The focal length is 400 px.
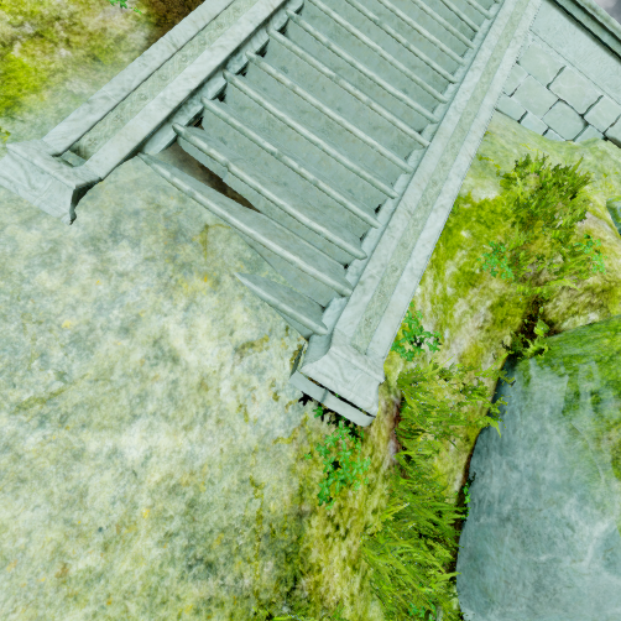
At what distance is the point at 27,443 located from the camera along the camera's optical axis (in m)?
2.30

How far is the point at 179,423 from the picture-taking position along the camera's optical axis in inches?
108

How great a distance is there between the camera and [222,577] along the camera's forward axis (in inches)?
107

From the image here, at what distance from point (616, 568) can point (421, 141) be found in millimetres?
4262

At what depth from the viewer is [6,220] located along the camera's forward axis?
2.58 m

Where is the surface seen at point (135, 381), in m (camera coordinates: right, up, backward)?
(-1.12, -0.44, -2.65)

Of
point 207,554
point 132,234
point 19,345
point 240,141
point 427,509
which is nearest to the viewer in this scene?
point 19,345

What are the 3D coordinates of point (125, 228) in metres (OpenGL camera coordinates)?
(-1.33, 0.61, -2.89)

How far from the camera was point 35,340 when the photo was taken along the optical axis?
7.99 feet

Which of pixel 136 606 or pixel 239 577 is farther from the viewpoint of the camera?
pixel 239 577

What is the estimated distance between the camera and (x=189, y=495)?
106 inches

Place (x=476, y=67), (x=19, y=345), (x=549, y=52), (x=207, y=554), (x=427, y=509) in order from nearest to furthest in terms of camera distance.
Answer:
1. (x=19, y=345)
2. (x=207, y=554)
3. (x=427, y=509)
4. (x=476, y=67)
5. (x=549, y=52)

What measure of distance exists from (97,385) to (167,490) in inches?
31.1

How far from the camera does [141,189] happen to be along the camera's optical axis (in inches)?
120

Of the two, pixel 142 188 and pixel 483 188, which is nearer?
pixel 142 188

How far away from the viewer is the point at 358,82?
421 cm

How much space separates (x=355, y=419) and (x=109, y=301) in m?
1.96

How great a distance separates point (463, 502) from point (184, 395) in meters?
3.50

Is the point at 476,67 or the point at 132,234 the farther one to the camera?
the point at 476,67

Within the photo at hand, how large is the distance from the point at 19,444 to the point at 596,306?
18.6 ft

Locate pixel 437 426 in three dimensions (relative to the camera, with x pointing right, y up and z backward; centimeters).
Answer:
(135, -120, -425)

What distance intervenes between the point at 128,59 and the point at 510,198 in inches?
179

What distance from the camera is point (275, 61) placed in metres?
3.98
